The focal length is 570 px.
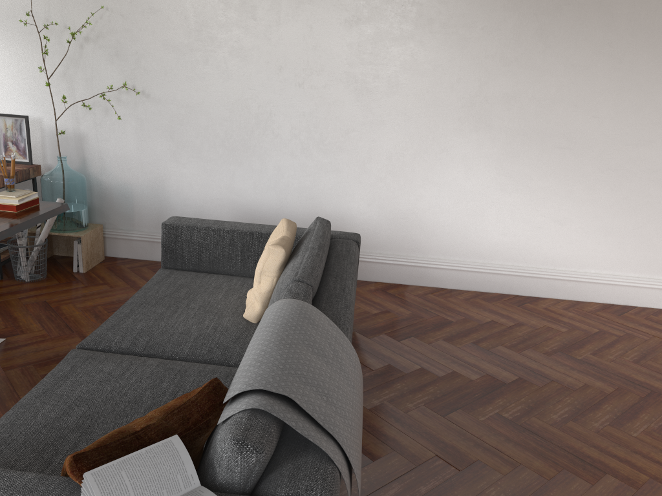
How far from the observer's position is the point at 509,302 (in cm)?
447

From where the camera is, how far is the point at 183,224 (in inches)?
139

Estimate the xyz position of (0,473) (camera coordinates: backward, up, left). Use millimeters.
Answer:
(-1364, -506, 785)

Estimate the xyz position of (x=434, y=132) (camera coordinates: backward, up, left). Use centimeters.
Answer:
(-432, 97, -78)

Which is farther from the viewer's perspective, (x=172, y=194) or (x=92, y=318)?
(x=172, y=194)

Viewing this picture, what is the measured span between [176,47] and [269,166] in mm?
1105

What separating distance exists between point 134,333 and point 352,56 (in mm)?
2613

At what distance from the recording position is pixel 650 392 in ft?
10.8

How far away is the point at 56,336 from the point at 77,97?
203 cm

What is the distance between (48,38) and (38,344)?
242cm

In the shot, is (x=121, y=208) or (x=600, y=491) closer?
(x=600, y=491)

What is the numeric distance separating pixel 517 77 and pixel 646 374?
87.0 inches

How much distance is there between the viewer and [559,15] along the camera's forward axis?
13.2ft

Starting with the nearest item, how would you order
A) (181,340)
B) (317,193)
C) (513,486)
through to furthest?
(513,486) < (181,340) < (317,193)

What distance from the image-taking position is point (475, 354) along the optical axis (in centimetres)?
358

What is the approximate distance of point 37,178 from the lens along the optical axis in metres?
4.65

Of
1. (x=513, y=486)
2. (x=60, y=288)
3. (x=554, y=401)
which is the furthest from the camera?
(x=60, y=288)

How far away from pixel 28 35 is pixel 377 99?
2660 millimetres

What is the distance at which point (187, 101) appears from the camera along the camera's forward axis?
438cm

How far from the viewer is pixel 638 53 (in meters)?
4.05

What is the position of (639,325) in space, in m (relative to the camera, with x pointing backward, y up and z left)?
(-4.23, -0.48, -2.28)

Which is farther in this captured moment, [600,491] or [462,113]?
[462,113]

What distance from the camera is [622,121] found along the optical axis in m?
4.20
